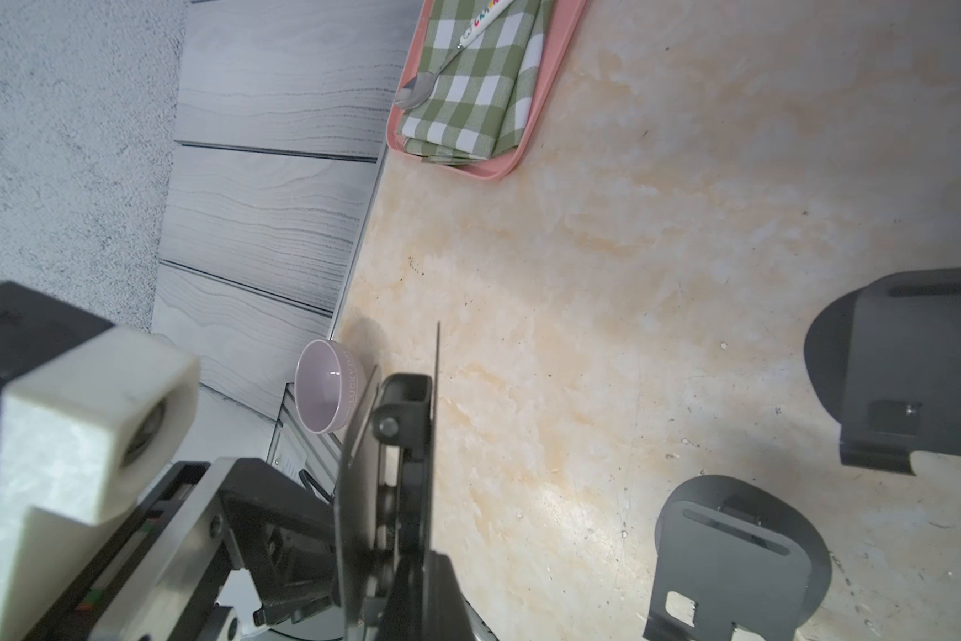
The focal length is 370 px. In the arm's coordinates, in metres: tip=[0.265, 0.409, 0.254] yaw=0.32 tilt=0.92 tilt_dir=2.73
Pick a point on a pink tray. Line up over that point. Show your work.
Pink tray: pixel (491, 167)
Where the gripper would land: (662, 456)
Gap right in the image ~ -0.135 m
Gap up in the image ~ 0.252 m
Image right, in the arm's axes = (cos(yaw), sin(yaw)) = (cos(0.32), sin(0.32)) = (0.949, 0.315)
Image up, in the arm's axes = (-sin(yaw), cos(yaw)) = (-0.315, 0.949)
Move = gap right * image right + gap up * image up = -0.135 * (0.949, 0.315) + 0.252 * (-0.315, 0.949) = (-0.207, 0.197) m
Target = tip + move = (0.265, 0.409) + (-0.207, 0.197) = (0.058, 0.606) m
Distance to move = sqrt((-0.207)**2 + 0.197**2) = 0.286 m
Lined up before the move (within 0.02 m)? 0.286 >= 0.02, so no
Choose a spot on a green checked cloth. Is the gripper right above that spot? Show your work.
Green checked cloth: pixel (469, 122)
Where the gripper would land: (662, 456)
Gap right in the image ~ -0.149 m
Gap up in the image ~ 0.294 m
Image right, in the arm's axes = (cos(yaw), sin(yaw)) = (cos(0.32), sin(0.32)) = (0.949, 0.315)
Image up, in the arm's axes = (-sin(yaw), cos(yaw)) = (-0.315, 0.949)
Move = gap right * image right + gap up * image up = -0.149 * (0.949, 0.315) + 0.294 * (-0.315, 0.949) = (-0.234, 0.232) m
Target = tip + move = (0.265, 0.409) + (-0.234, 0.232) = (0.031, 0.641) m
Distance to move = sqrt((-0.234)**2 + 0.232**2) = 0.330 m
Lined up (within 0.02 m)? 0.330 >= 0.02, so no
